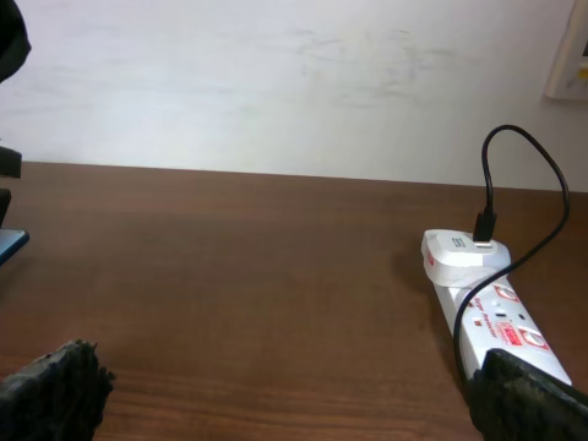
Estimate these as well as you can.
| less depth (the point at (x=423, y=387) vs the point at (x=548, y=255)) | The point at (x=423, y=387) |
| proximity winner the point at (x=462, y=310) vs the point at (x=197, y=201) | The point at (x=462, y=310) |
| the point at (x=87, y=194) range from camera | 54.4 cm |
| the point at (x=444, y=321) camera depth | 35.6 cm |
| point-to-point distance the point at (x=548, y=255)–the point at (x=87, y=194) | 59.1 cm |
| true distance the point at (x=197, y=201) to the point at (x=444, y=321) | 34.3 cm |
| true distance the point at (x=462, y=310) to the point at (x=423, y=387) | 7.3 cm |
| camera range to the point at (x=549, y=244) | 48.3 cm |
